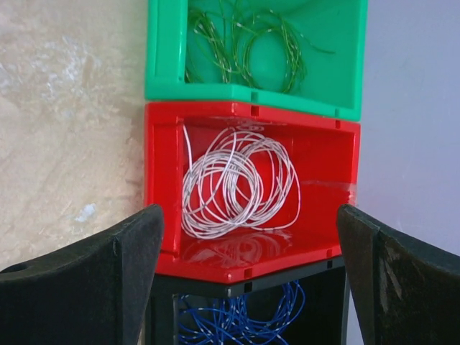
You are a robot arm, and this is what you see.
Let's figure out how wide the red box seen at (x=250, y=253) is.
11.9 cm
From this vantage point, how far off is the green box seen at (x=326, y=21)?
29.5 cm
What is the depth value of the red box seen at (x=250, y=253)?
24.4 cm
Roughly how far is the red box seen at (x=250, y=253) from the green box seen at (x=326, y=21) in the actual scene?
22.5 cm
